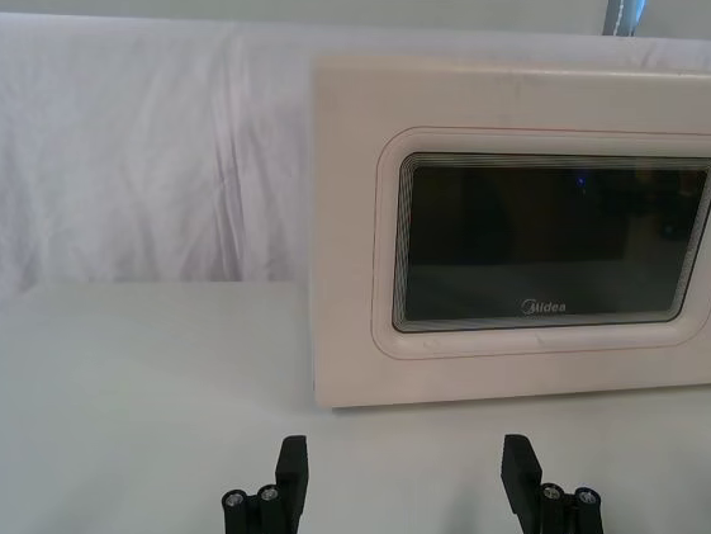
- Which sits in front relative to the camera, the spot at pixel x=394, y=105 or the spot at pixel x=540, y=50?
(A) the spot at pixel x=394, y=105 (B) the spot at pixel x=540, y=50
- A
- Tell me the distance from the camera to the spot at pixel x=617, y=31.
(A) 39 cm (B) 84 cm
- B
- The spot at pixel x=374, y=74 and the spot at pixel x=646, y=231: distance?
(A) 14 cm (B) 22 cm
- B
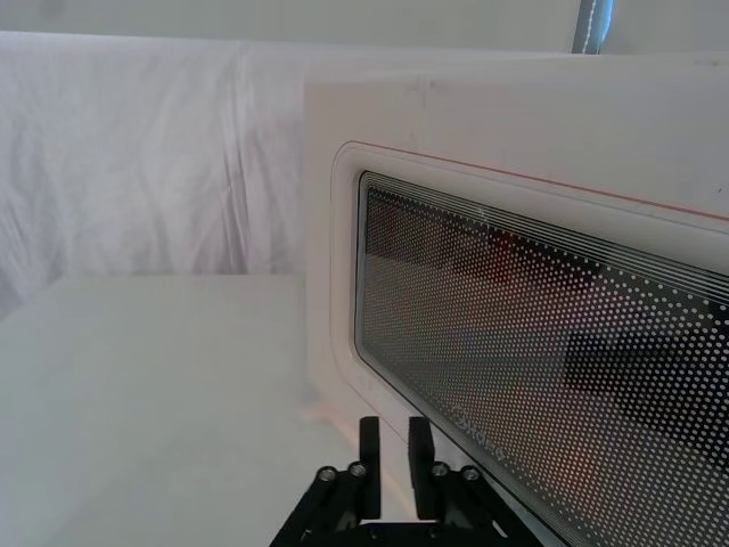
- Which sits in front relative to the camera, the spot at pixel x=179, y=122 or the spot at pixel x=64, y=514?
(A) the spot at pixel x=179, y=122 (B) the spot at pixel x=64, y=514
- B
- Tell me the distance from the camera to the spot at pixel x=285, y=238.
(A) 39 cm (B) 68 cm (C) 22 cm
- B
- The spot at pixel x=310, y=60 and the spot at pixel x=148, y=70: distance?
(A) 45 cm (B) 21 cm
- B
